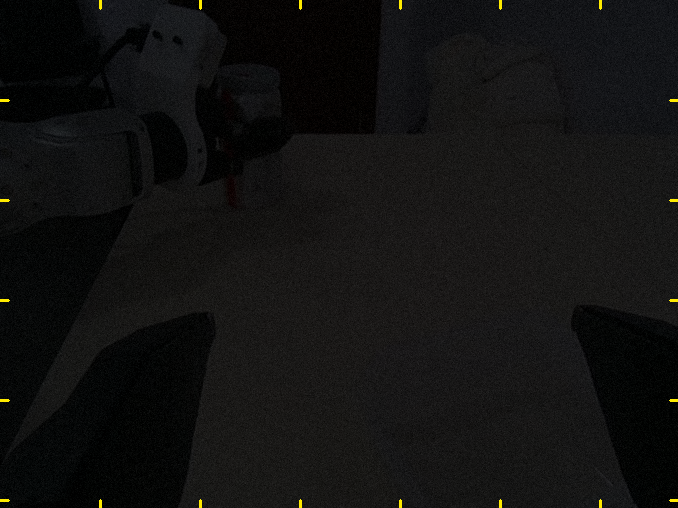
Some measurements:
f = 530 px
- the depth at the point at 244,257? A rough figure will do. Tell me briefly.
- Around 41cm.
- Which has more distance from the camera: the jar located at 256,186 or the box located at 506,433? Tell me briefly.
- The jar sits farther back.
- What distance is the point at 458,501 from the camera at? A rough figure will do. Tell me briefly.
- The point at 458,501 sits about 23cm away.
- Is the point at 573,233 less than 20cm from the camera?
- no
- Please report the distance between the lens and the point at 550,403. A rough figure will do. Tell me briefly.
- 29cm.
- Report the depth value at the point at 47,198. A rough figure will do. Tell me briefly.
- 33cm.
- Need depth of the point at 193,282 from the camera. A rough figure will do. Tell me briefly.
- Somewhere near 38cm.
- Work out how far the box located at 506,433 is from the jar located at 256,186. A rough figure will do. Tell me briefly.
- Around 30cm.
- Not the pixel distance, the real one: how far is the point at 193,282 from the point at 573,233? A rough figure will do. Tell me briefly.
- About 34cm.
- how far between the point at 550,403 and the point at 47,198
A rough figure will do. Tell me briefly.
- Around 32cm, point to point.
